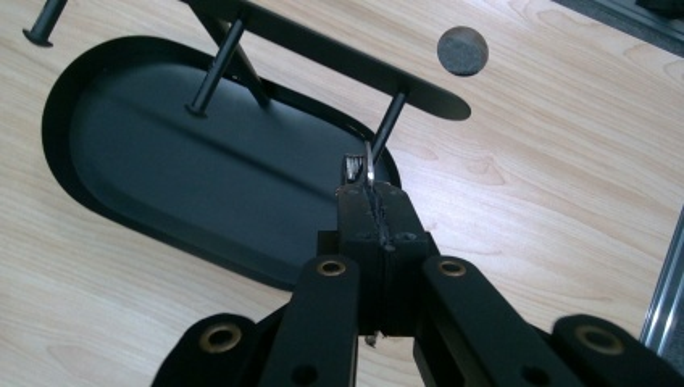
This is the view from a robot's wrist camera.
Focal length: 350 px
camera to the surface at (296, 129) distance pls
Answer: I'd estimate 0.315 meters.
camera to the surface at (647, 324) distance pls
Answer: I'd estimate 0.321 meters.
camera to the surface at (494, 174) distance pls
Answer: I'd estimate 0.324 meters.
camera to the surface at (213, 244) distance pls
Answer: I'd estimate 0.305 meters.
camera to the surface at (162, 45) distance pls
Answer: I'd estimate 0.305 meters.
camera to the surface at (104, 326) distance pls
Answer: I'd estimate 0.294 meters.
